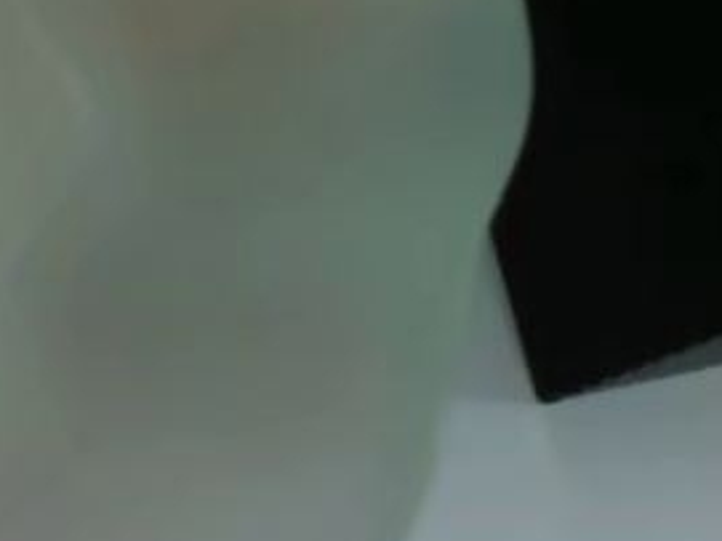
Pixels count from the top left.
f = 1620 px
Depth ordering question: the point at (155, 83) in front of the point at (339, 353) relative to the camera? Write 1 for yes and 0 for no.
0
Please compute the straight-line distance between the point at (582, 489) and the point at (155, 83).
0.097 m
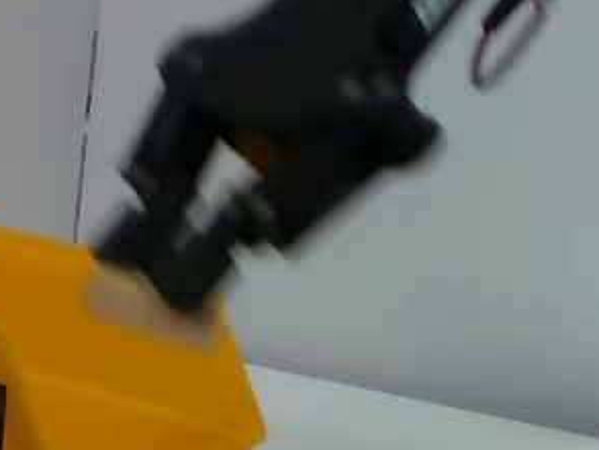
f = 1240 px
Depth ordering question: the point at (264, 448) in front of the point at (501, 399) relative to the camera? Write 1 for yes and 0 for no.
1
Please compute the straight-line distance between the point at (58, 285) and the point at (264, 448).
0.190 m
